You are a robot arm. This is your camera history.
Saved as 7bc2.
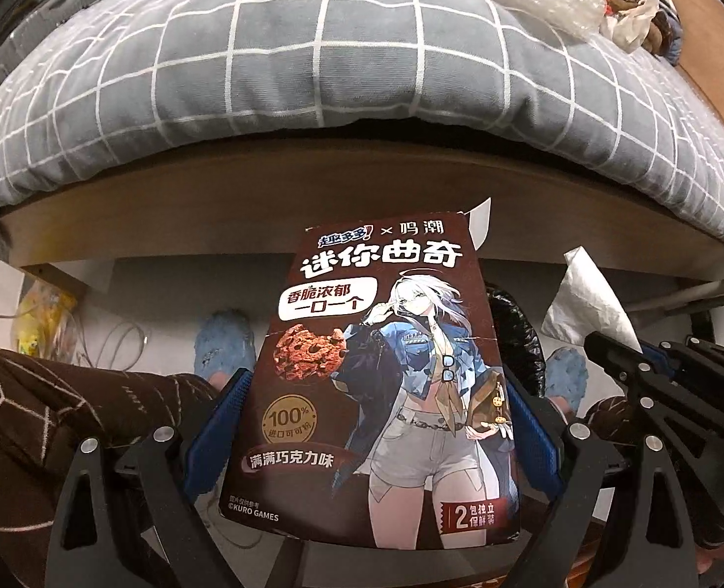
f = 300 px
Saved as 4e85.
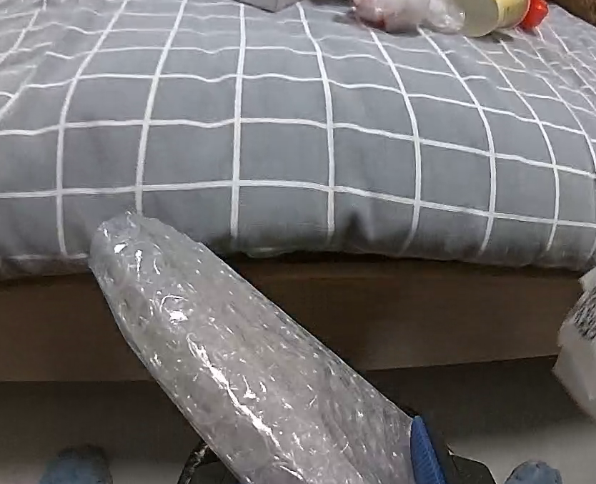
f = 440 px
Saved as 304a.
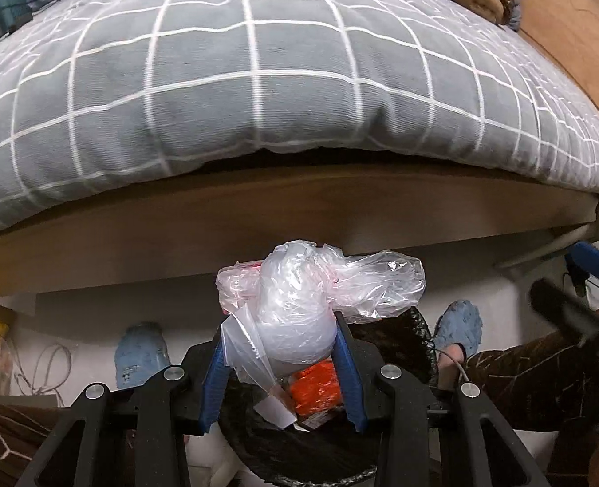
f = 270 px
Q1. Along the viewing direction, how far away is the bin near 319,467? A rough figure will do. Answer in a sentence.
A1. The depth of the bin near 319,467 is 25 cm.

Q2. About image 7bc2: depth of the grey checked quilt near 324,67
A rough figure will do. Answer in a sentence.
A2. The estimated depth of the grey checked quilt near 324,67 from the camera is 11 cm.

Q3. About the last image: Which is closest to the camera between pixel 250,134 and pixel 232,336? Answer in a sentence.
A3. Pixel 250,134 and pixel 232,336 differ in depth, and the closer of them is pixel 232,336.

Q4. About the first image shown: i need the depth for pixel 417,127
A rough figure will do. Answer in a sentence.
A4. Pixel 417,127 lies at roughly 18 cm from the camera.

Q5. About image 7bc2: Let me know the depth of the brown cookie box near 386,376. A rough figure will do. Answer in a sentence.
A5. The brown cookie box near 386,376 sits 9 cm from the camera.

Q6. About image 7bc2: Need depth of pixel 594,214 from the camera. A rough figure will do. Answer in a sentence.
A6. Pixel 594,214 appears at a camera distance of 23 cm.

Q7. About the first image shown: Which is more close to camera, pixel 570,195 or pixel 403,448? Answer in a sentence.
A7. Looking at pixel 570,195 and pixel 403,448, what sits nearer the lens is pixel 403,448.

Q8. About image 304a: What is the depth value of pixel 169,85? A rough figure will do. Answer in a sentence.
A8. From where the picture was taken, pixel 169,85 is about 10 cm away.

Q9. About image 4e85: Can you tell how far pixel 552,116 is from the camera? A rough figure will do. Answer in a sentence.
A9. Pixel 552,116 is at a depth of 27 cm.

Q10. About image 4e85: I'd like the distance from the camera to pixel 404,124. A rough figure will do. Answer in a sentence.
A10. In camera coordinates, pixel 404,124 has a depth of 24 cm.

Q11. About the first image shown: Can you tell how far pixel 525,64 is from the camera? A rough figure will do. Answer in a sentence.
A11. Pixel 525,64 has a depth from the camera of 11 cm.

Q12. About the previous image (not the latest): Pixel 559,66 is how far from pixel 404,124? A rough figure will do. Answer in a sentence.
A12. The 3D distance between pixel 404,124 and pixel 559,66 comes to 28 cm.

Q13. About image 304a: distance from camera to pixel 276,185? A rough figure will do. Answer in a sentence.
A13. The distance between the lens and pixel 276,185 is 18 cm.

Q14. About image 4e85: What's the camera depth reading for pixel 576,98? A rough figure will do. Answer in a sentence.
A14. Pixel 576,98 sits 31 cm from the camera.

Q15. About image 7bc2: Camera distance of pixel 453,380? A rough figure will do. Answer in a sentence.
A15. The distance between the camera and pixel 453,380 comes out to 8 cm.

